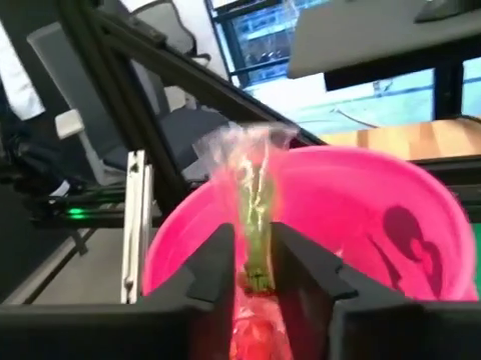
Prompt: Lateral shift needed to align the end effector with the pink bucket at [371, 230]?
(1) 0.079 m right
(2) 0.079 m left
Response: (1)

Prompt: Need to align with the candy at [251, 205]: what's my horizontal and vertical correction (m)?
Response: 0.002 m left; 0.009 m up.

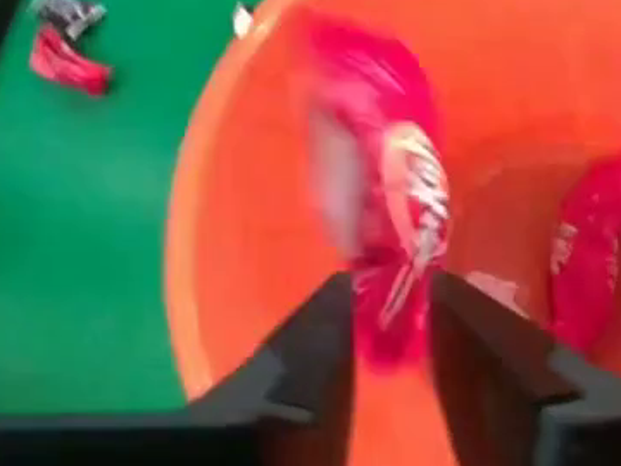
Prompt: Lateral shift needed to align the end effector with the red candy at [382, 207] (m)?
Response: 0.003 m left.

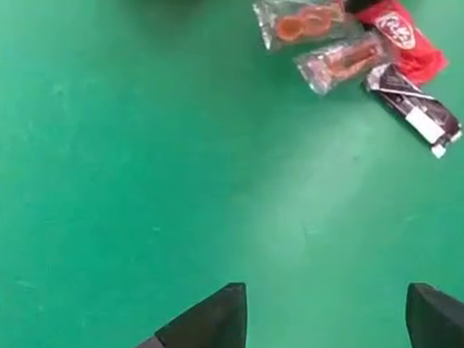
Prompt: Lateral shift needed to align the end effector with the dark bar-shaped wrapper at [414, 111]?
(1) 0.083 m left
(2) 0.083 m right
Response: (2)

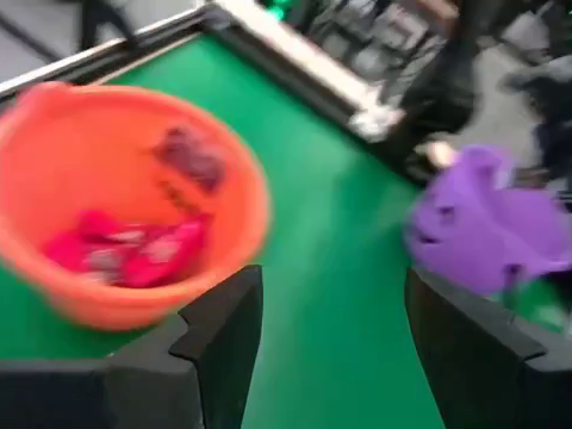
Prompt: Lateral shift needed to align the end effector with the orange bucket at [16, 203]?
(1) 0.186 m left
(2) 0.186 m right
Response: (1)

